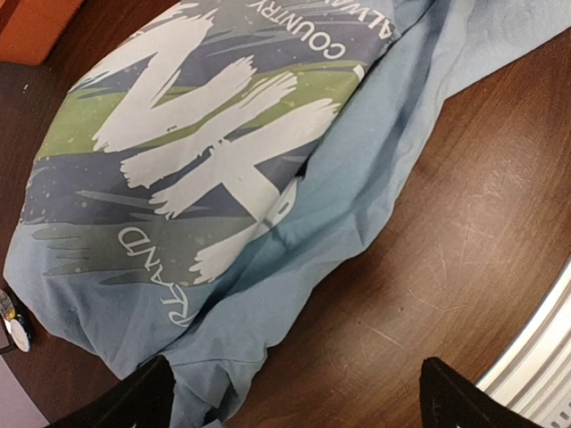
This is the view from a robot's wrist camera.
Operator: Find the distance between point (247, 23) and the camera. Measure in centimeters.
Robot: 15.4
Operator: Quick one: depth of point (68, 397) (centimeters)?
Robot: 23.9
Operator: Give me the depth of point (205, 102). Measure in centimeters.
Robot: 16.3
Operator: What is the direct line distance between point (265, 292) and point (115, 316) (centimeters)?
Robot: 9.9
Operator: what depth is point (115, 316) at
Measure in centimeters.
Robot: 15.7
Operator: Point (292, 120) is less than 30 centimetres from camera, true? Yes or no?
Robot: yes
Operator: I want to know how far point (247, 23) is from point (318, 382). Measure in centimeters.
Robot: 23.6
